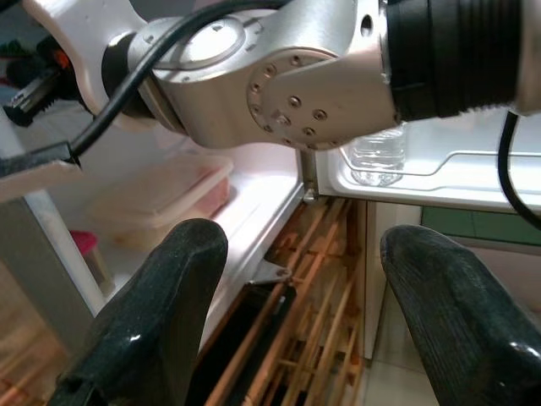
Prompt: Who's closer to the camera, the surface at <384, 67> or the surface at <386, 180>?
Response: The surface at <384, 67>.

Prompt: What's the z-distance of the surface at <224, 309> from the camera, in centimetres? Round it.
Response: Approximately 35cm.

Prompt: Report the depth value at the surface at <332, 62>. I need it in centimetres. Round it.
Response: Approximately 12cm.

